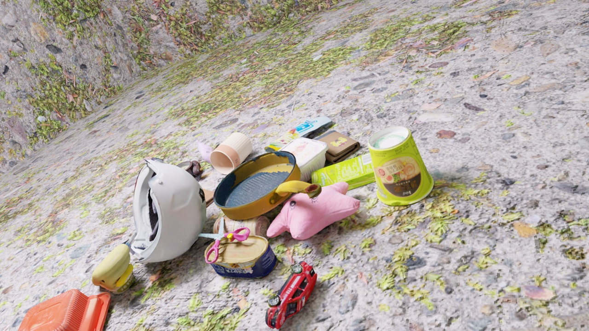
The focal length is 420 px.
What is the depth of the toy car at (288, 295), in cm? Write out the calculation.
Edge pixels: (311, 265), (269, 327)
Physical span ~ 11.9 cm
Apparent span = sqrt((311 - 269)**2 + (327 - 265)**2) = 75 px
Depth = focal length * physical span / apparent span = 420 * 11.9 / 75 = 66.6 cm
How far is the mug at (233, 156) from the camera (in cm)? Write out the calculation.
Edge pixels: (214, 168), (248, 137)
Physical span ~ 13.4 cm
Apparent span = sqrt((248 - 214)**2 + (168 - 137)**2) = 46 px
Depth = focal length * physical span / apparent span = 420 * 13.4 / 46 = 122.3 cm
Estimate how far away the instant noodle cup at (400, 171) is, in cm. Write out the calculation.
Edge pixels: (394, 126), (408, 204)
Physical span ~ 15.2 cm
Apparent span = sqrt((408 - 394)**2 + (204 - 126)**2) = 79 px
Depth = focal length * physical span / apparent span = 420 * 15.2 / 79 = 80.8 cm
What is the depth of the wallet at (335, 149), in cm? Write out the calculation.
Edge pixels: (326, 159), (358, 141)
Physical span ~ 9.2 cm
Apparent span = sqrt((358 - 326)**2 + (159 - 141)**2) = 37 px
Depth = focal length * physical span / apparent span = 420 * 9.2 / 37 = 104.4 cm
